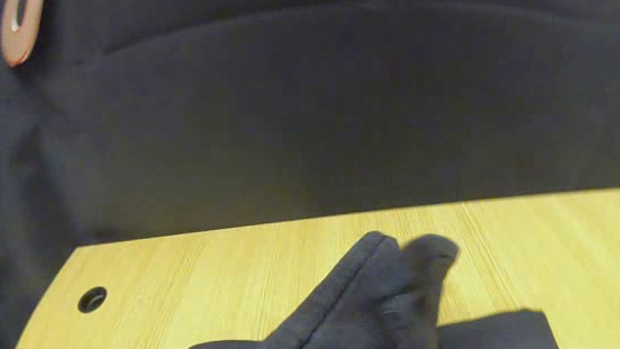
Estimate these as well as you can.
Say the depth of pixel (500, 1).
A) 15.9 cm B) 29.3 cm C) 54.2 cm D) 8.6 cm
B) 29.3 cm
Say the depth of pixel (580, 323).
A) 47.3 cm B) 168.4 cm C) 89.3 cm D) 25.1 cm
D) 25.1 cm
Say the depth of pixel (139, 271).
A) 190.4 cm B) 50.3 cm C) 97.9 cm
B) 50.3 cm
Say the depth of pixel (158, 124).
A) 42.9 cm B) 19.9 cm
A) 42.9 cm
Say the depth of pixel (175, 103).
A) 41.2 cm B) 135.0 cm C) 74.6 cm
A) 41.2 cm
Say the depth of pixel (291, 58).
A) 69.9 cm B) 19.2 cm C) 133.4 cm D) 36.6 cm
D) 36.6 cm
